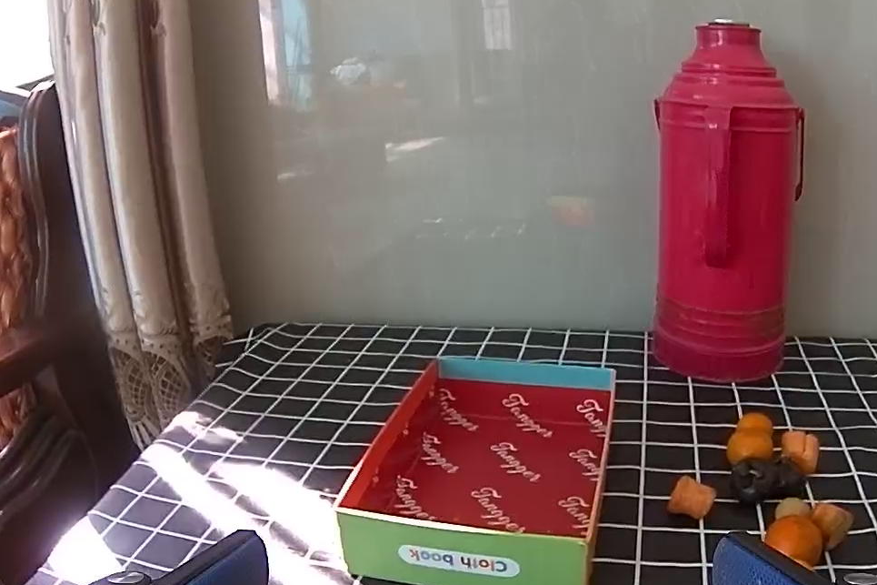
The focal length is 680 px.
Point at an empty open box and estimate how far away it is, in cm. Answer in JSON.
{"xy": [503, 473], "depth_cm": 55.4}
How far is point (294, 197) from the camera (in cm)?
84.4
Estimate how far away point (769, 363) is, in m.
0.678
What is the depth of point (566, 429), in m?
0.609
